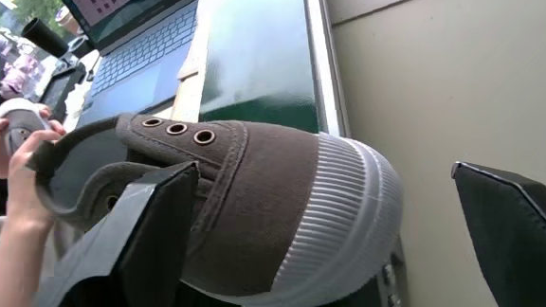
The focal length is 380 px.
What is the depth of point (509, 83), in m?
0.211
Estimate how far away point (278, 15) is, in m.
0.230
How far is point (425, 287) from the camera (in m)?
0.177
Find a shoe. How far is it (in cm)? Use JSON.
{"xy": [298, 211], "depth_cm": 11.5}
